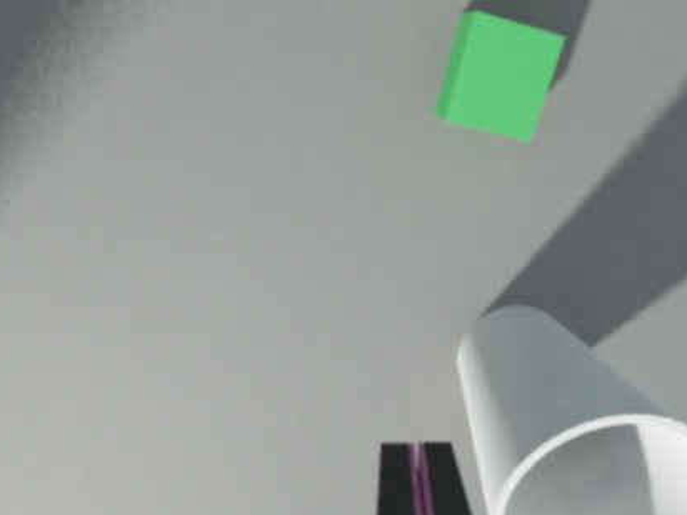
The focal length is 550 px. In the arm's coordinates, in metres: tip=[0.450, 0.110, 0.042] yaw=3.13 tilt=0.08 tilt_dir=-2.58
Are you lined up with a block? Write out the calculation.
Block: pixel (497, 75)
Where the gripper would land: (374, 274)
Offset right in the image ~ 0.042 m
Offset up in the image ~ 0.081 m
Image right, in the arm's axes = (cos(yaw), sin(yaw)) = (cos(3.13), sin(3.13)) = (-1.000, 0.012)
Image up, in the arm's axes = (-sin(yaw), cos(yaw)) = (-0.012, -1.000)
Move = offset right * image right + offset up * image up = 0.042 * (-1.000, 0.012) + 0.081 * (-0.012, -1.000) = (-0.043, -0.080) m
Goal = tip + move = (0.450, 0.110) + (-0.043, -0.080) = (0.407, 0.030) m
Distance to move = sqrt((-0.043)**2 + (-0.080)**2) = 0.091 m
Lined up (within 0.02 m)? 0.091 >= 0.02, so no
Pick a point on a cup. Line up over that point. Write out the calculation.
Cup: pixel (589, 482)
Where the gripper would land: (374, 274)
Offset right in the image ~ 0.081 m
Offset up in the image ~ -0.068 m
Image right, in the arm's axes = (cos(yaw), sin(yaw)) = (cos(3.13), sin(3.13)) = (-1.000, 0.012)
Image up, in the arm's axes = (-sin(yaw), cos(yaw)) = (-0.012, -1.000)
Move = offset right * image right + offset up * image up = 0.081 * (-1.000, 0.012) + (-0.068) * (-0.012, -1.000) = (-0.080, 0.069) m
Goal = tip + move = (0.450, 0.110) + (-0.080, 0.069) = (0.370, 0.179) m
Distance to move = sqrt((-0.080)**2 + 0.069**2) = 0.106 m
Already lined up (within 0.02 m)? 0.106 >= 0.02, so no
